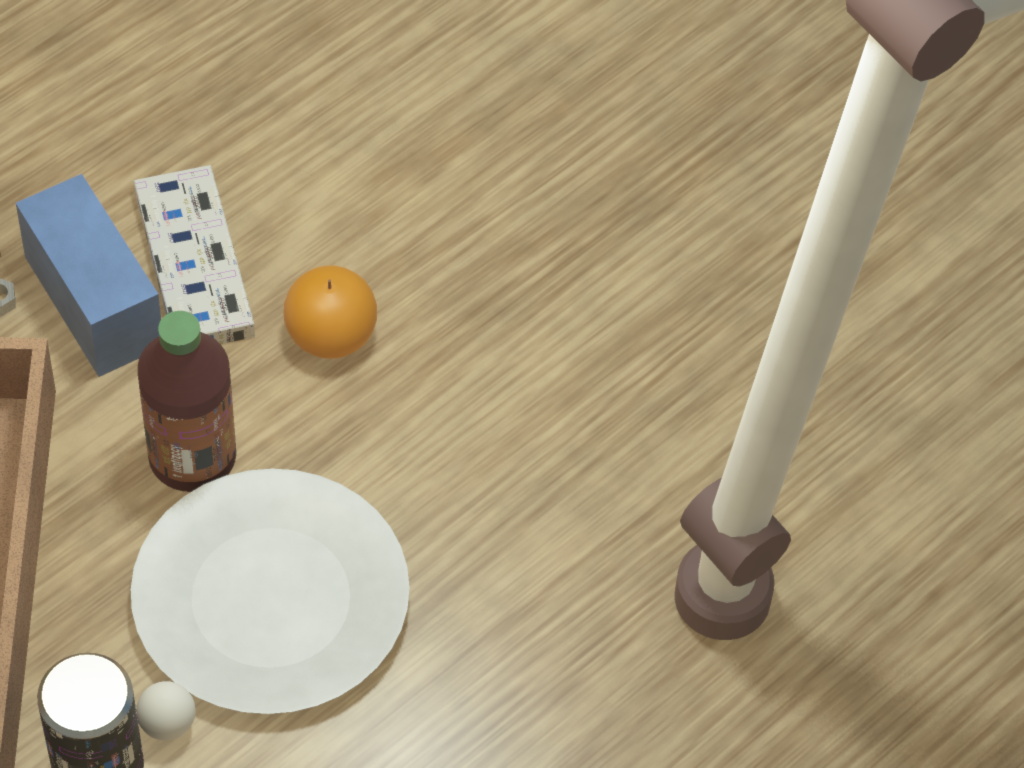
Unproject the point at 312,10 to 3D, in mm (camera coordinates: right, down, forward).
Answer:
(-169, -316, 2625)

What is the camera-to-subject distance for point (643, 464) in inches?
94.36

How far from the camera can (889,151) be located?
1.88 meters

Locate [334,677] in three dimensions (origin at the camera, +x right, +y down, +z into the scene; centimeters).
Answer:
(-13.0, 21.5, 227.5)

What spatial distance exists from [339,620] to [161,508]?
0.17 meters

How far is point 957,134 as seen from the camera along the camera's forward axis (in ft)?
8.46

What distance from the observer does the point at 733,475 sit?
7.125ft

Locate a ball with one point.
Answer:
(165, 711)

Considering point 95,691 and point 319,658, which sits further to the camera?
point 319,658

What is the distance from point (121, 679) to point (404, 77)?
26.12 inches

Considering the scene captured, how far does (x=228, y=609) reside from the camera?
231.3 centimetres

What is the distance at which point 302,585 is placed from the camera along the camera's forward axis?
232.6cm

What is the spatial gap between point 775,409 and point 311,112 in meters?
0.63

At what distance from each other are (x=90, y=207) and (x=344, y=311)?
0.714 ft

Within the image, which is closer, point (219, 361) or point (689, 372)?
point (219, 361)

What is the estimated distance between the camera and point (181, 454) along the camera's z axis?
232.3cm

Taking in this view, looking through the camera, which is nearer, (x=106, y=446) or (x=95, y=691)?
(x=95, y=691)

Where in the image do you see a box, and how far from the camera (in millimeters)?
(194, 252), 2464 millimeters

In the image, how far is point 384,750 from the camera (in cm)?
226.0
